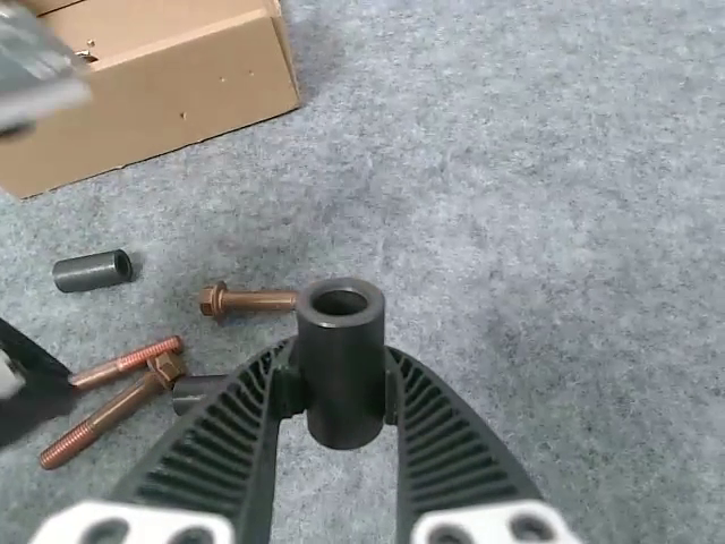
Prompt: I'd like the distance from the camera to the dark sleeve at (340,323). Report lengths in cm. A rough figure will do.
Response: Around 11 cm.

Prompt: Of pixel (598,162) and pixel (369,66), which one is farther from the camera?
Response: That's pixel (369,66).

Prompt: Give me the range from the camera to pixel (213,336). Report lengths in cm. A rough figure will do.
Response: Approximately 26 cm.

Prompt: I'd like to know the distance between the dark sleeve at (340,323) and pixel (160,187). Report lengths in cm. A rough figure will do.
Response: Straight line: 24 cm.

